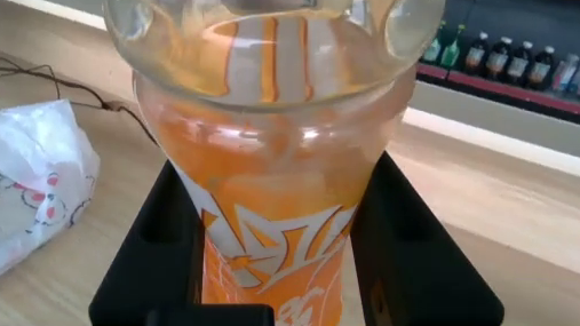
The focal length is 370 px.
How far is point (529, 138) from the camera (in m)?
0.39
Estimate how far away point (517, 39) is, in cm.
157.6
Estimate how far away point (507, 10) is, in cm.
154.9
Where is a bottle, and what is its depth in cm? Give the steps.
Position in the image: (478, 49)
Opposite edges: (471, 74), (482, 32)
Apparent span = sqrt((482 - 471)^2 + (74 - 32)^2) = 43 px
Real span ≈ 18.0 cm
Depth = focal length * real span / apparent span = 370 * 18.0 / 43 = 154.9 cm
